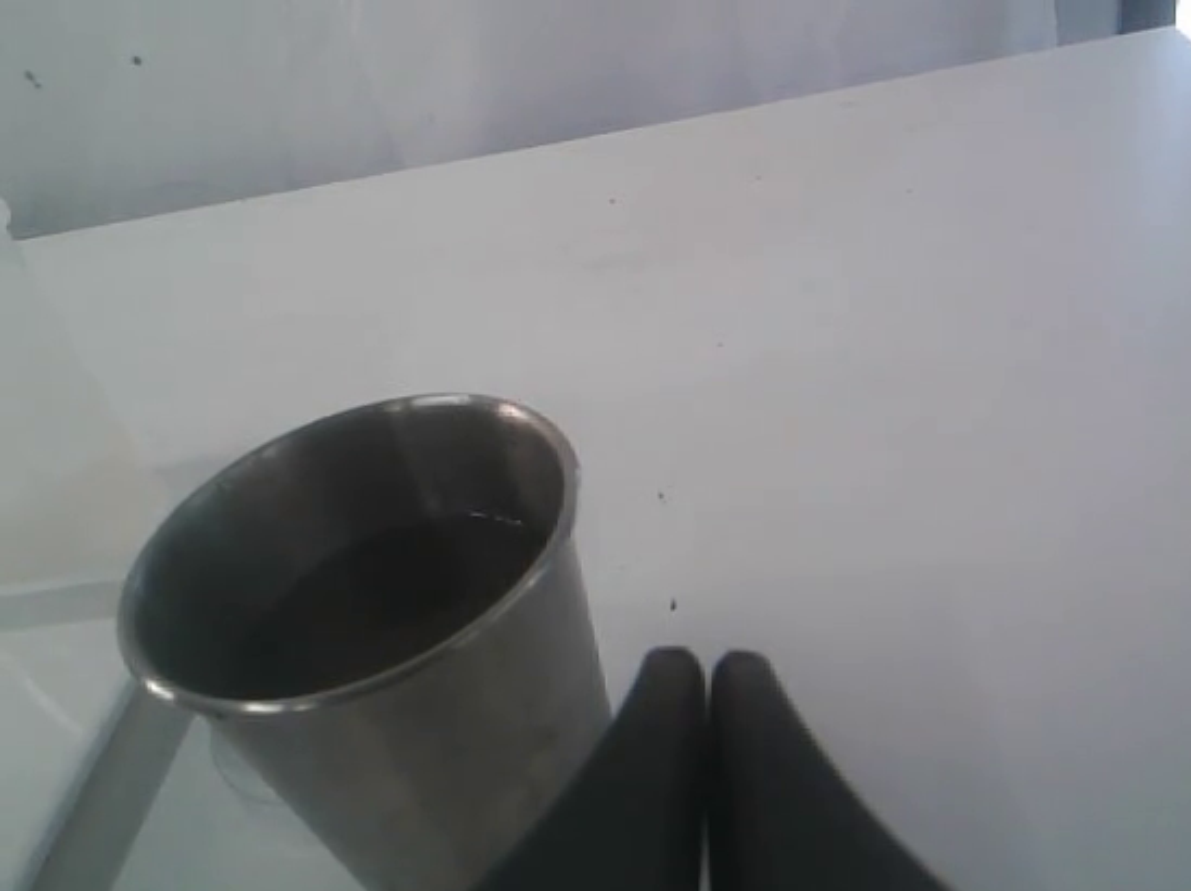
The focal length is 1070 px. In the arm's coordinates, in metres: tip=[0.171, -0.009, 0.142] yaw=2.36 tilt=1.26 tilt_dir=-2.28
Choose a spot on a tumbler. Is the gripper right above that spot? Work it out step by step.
Tumbler: pixel (380, 638)
Going straight down, the gripper lands: below the picture
Offset right in the picture: about -0.089 m
Offset up in the picture: about 0.098 m
Picture right, in the arm's axes = (cos(yaw), sin(yaw)) = (cos(2.36), sin(2.36)) = (-0.710, 0.704)
Picture up, in the arm's axes = (-sin(yaw), cos(yaw)) = (-0.704, -0.710)
Move = offset right * picture right + offset up * picture up = -0.089 * (-0.710, 0.704) + 0.098 * (-0.704, -0.710) = (-0.006, -0.132) m
Goal = tip + move = (0.171, -0.009) + (-0.006, -0.132) = (0.165, -0.141) m
Length of the move = sqrt((-0.006)^2 + (-0.132)^2) = 0.132 m
Lined up (within 0.02 m)? 0.132 >= 0.02, so no
